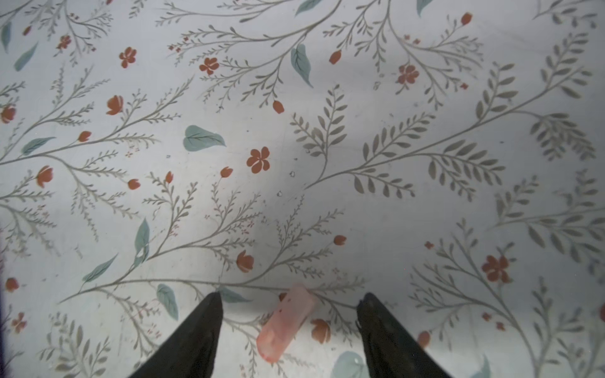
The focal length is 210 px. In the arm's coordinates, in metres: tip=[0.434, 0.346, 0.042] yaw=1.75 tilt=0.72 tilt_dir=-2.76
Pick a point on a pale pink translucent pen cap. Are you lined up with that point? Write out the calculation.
Pale pink translucent pen cap: pixel (278, 332)
Going straight down, the gripper lands at: (297, 290)
Gap right in the image ~ -0.011 m
Gap up in the image ~ -0.021 m
Image right, in the arm's axes = (cos(yaw), sin(yaw)) = (cos(1.75), sin(1.75)) = (-0.178, 0.984)
Image up, in the arm's axes = (-sin(yaw), cos(yaw)) = (-0.984, -0.178)
Move = gap right * image right + gap up * image up = -0.011 * (-0.178, 0.984) + (-0.021) * (-0.984, -0.178) = (0.023, -0.007) m
New position = tip + move = (0.434, 0.346) + (0.023, -0.007) = (0.457, 0.339) m
Length of the move = sqrt(0.023**2 + (-0.007)**2) = 0.024 m
Lined up (within 0.02 m)? 0.024 >= 0.02, so no
